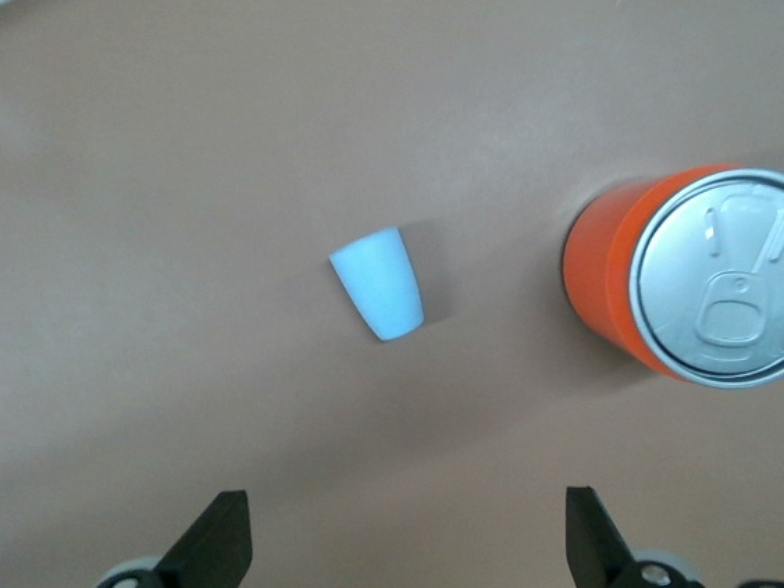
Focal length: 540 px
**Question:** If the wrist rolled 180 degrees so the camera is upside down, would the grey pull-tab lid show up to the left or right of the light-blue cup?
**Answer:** Left

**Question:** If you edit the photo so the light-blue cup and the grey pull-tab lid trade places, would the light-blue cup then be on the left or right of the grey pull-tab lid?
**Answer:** Right

